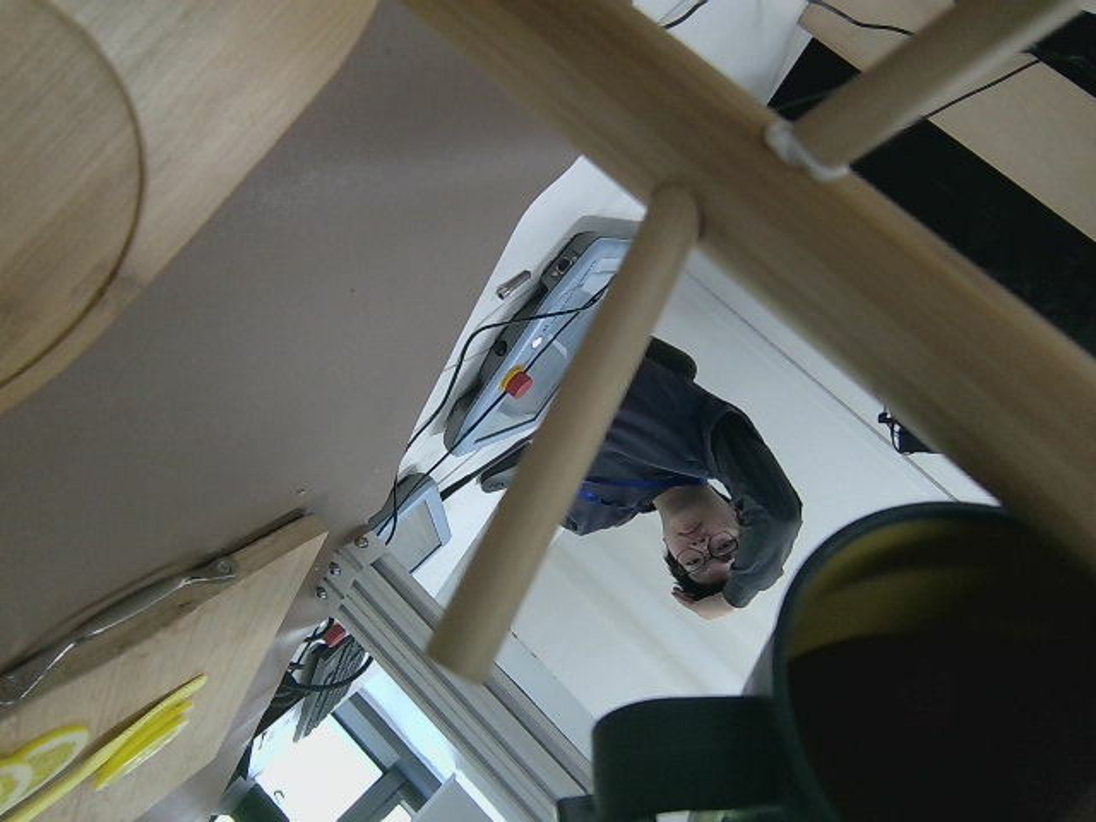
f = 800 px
Judging from the image, the thin peg near x=565, y=430 is about 7.9 centimeters long.
From where the picture was taken, the thin peg near x=565, y=430 is about 11.7 centimeters away.
